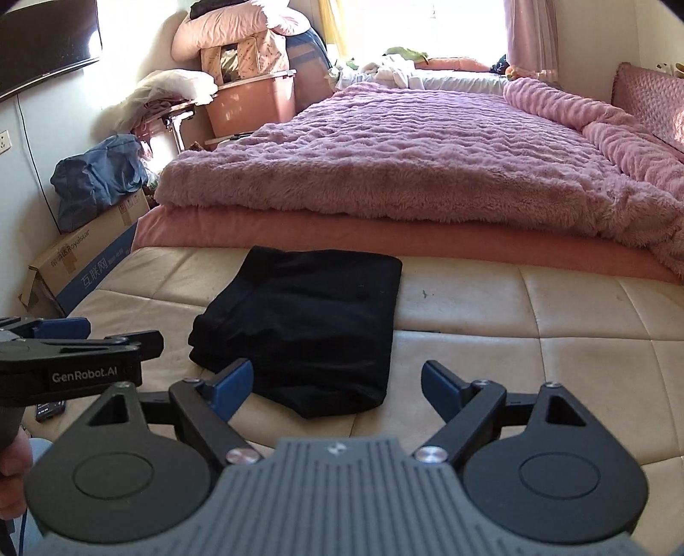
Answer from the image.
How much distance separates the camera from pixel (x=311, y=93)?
Pixel (x=311, y=93) sits about 2.02m away.
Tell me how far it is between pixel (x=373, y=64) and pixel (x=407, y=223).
~2.12m
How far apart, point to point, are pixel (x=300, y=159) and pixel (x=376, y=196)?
Best guess: 0.18m.
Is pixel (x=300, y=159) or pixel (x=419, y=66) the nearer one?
Pixel (x=300, y=159), by the look of it.
